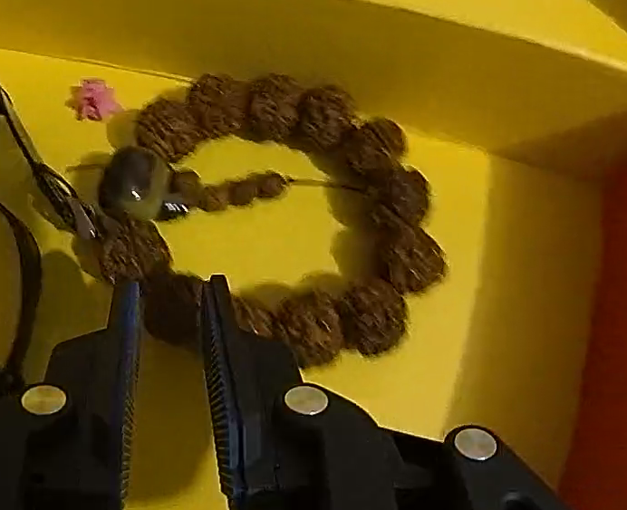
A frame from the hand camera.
- From this vantage point, how far off is the point at (150, 354)? Answer in centimeters. Number only.
= 15.3
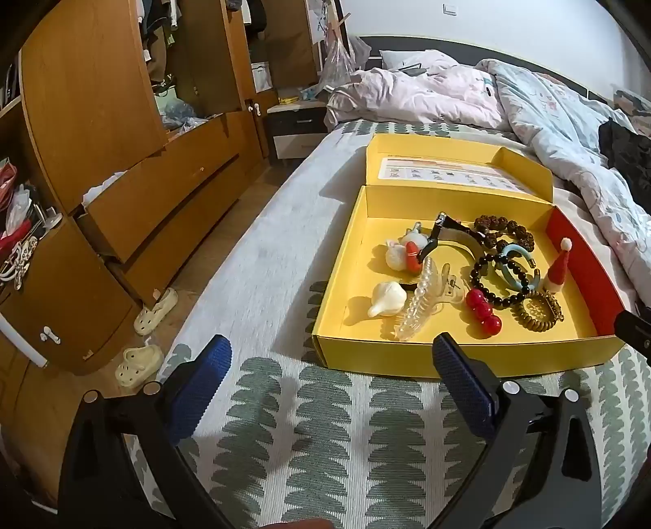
- From this vantage point, how far off is the point at (169, 99)? Answer in centimeters. Number only.
= 83.7
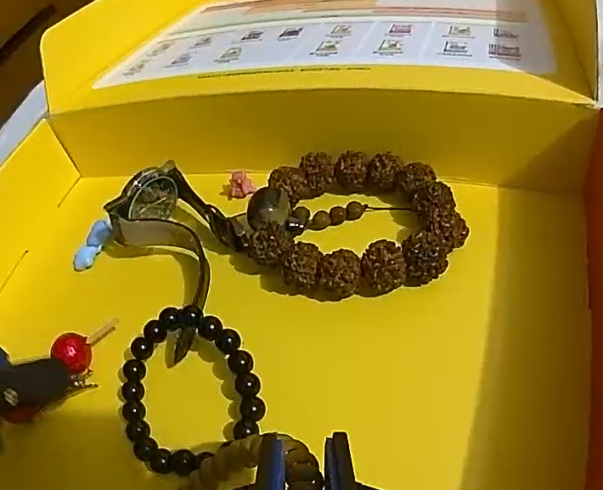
- From this vantage point, how far off is the point at (519, 468)? Answer in centimeters. Number only.
= 15.5
